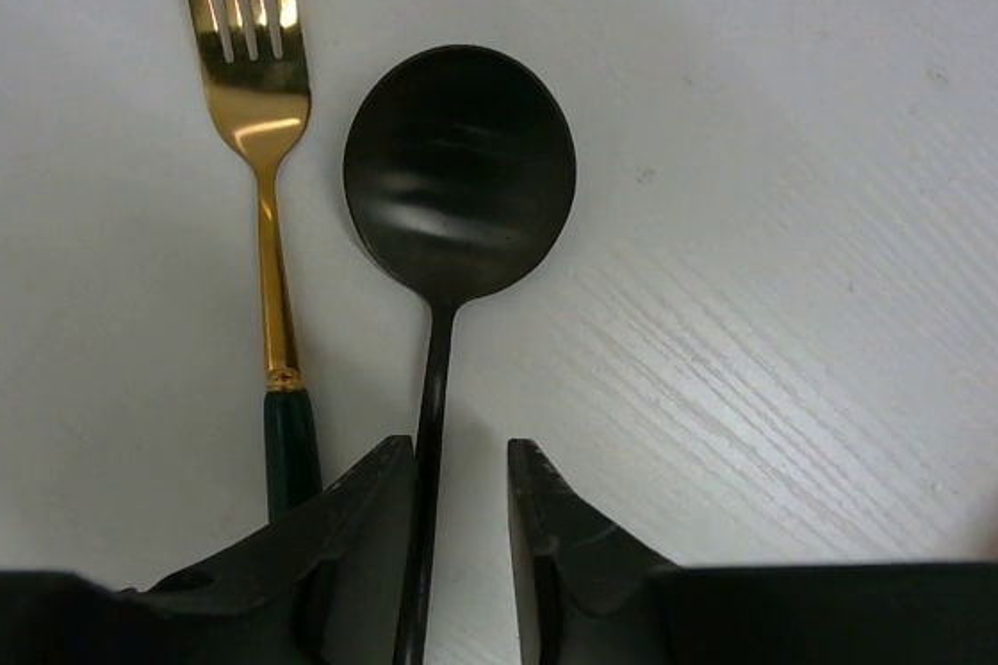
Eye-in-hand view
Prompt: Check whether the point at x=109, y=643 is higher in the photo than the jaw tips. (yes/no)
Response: No

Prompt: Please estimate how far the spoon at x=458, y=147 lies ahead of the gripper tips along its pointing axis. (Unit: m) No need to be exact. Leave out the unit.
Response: 0.04

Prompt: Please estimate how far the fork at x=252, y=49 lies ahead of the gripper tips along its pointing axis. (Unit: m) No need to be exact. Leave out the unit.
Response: 0.07

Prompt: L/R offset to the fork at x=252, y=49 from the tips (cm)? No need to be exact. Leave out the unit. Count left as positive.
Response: +5

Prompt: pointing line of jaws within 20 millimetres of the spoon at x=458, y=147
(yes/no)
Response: No

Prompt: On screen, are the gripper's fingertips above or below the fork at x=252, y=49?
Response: Below

